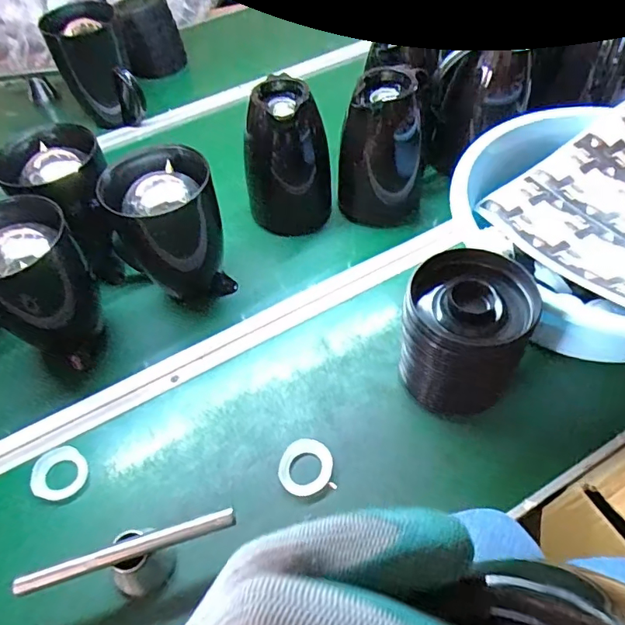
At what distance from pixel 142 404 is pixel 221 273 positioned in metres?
0.204

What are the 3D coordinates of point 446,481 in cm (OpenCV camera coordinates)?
(15.4, 19.4, 57.8)

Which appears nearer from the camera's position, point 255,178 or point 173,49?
point 255,178

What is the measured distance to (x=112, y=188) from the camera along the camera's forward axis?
59.7cm

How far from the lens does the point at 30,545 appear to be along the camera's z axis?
526 mm

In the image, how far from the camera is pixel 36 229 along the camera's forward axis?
58.3cm

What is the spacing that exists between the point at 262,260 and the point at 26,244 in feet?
0.995

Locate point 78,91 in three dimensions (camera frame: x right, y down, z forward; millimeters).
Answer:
(-426, -402, 915)

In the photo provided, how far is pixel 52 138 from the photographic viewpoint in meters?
0.681

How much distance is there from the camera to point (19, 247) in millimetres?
566

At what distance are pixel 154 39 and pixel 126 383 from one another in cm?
81.6

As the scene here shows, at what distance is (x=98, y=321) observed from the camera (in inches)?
26.25

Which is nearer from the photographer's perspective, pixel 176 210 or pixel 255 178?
pixel 176 210

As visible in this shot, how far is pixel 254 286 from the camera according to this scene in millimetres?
735

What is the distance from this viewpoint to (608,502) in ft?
1.629

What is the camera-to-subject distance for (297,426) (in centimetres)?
59.2

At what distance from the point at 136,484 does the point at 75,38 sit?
30.58 inches

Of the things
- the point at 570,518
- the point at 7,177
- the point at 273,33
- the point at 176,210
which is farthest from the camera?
the point at 273,33

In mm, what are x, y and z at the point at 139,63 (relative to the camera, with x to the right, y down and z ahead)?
(-365, -524, 1065)

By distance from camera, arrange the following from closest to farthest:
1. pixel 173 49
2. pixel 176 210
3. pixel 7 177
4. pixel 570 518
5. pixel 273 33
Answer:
pixel 570 518
pixel 176 210
pixel 7 177
pixel 173 49
pixel 273 33

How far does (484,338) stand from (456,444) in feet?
0.535

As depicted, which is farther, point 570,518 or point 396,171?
point 396,171

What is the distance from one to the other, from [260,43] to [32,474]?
112.9 centimetres
